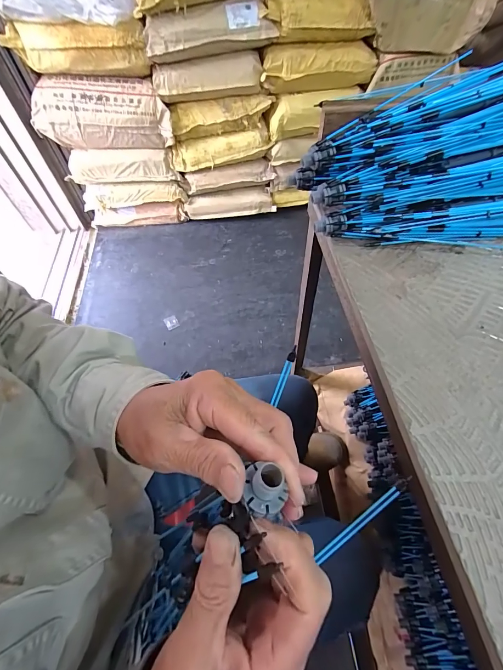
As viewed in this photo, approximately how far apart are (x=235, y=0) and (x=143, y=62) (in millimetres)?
342

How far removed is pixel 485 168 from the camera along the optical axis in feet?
1.115

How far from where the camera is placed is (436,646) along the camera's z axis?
570 millimetres

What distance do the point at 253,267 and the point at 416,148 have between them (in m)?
1.033

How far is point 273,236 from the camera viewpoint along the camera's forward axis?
1461 millimetres

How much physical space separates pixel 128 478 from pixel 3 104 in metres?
1.331

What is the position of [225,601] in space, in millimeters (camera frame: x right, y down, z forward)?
(-11, 123, 165)

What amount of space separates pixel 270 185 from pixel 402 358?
4.243ft

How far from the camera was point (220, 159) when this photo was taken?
50.60 inches

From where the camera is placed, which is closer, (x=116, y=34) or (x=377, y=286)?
(x=377, y=286)

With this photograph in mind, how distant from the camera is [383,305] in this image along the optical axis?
330 millimetres

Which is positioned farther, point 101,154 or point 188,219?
point 188,219

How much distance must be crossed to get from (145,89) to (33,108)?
368mm

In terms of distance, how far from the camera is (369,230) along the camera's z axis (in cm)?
36.0

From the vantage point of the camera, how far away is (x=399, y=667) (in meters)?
0.625

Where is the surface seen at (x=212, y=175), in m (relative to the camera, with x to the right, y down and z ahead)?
(-0.163, -0.698, 1.334)

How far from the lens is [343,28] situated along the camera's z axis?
0.944 m

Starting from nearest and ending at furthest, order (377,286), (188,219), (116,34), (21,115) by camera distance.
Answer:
(377,286) → (116,34) → (21,115) → (188,219)

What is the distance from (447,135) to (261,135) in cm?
108.9

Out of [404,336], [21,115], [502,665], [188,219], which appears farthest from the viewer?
[188,219]

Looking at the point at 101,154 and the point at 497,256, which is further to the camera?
the point at 101,154

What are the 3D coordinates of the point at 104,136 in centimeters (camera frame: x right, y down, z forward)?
(-53.8, -74.0, 114.9)

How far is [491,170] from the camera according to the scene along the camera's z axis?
340 mm
